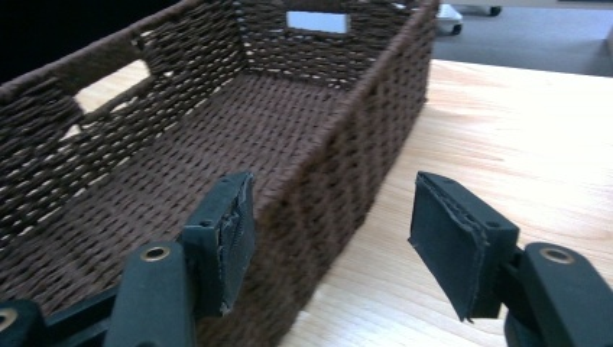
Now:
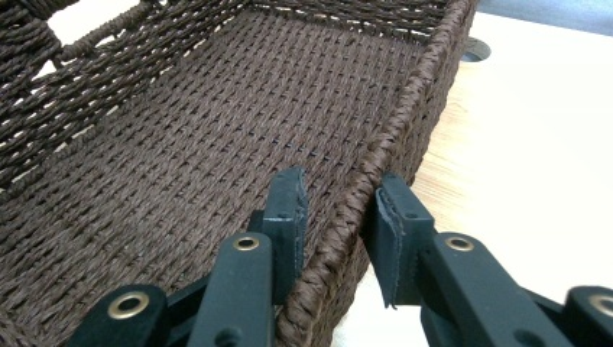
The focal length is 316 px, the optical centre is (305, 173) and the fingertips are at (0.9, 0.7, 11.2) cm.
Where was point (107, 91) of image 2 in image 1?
[120, 146]
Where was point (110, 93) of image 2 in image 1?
[122, 147]
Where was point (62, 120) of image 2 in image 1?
[82, 170]
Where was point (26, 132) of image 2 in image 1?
[53, 181]
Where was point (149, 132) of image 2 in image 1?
[150, 179]
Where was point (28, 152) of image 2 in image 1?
[52, 197]
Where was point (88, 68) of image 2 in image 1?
[105, 129]
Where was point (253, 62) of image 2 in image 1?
[243, 118]
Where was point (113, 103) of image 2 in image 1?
[124, 155]
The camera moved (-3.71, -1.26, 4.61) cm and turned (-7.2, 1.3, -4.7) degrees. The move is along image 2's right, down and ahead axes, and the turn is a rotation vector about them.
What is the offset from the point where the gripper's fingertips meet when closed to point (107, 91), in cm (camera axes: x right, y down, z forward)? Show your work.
In image 1: (120, 146)
Lens distortion: small
Corrected for the turn = (120, 146) rotated by (7.2, -1.3, 4.7) degrees = (111, 89)
Shift in x = 111 − 107 = 4 px, too small to triangulate
Estimated depth ≈ 26.1 cm
Right of the camera ≈ -16.6 cm
Down from the camera ≈ -6.8 cm
From the fingertips = (right, down, depth) − fingertips = (-16.6, -6.8, 26.1) − (0.9, 0.7, 11.2) = (-17.5, -7.5, 14.9) cm
Between the fingers? no
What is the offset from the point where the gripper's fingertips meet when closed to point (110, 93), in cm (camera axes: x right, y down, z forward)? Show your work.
In image 1: (122, 147)
Lens distortion: small
Corrected for the turn = (122, 147) rotated by (7.2, -1.3, 4.7) degrees = (113, 90)
Shift in x = 113 − 110 = 3 px, too small to triangulate
Estimated depth ≈ 26.3 cm
Right of the camera ≈ -16.5 cm
Down from the camera ≈ -6.7 cm
From the fingertips = (right, down, depth) − fingertips = (-16.5, -6.7, 26.3) − (0.9, 0.7, 11.2) = (-17.4, -7.4, 15.1) cm
Between the fingers? no
